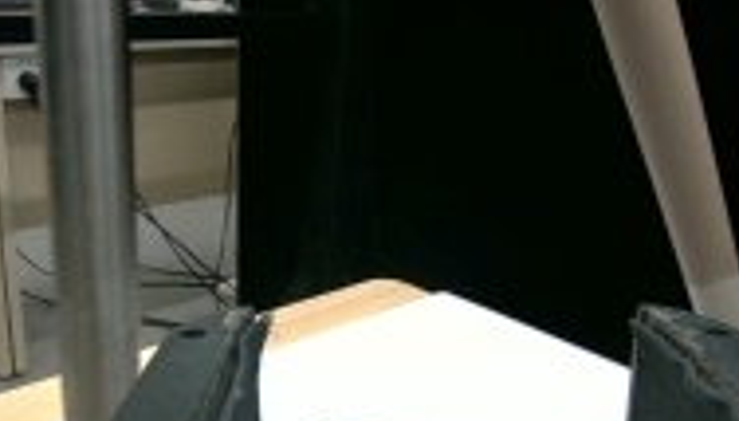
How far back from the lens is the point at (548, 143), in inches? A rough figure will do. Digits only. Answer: 52
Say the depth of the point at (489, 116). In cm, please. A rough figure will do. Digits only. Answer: 138
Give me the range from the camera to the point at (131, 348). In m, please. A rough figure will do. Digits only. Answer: 0.20
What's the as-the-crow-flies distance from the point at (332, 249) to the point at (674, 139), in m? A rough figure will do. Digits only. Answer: 1.32
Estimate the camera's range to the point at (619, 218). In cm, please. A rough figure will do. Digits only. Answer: 125
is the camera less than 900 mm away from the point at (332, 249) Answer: nope
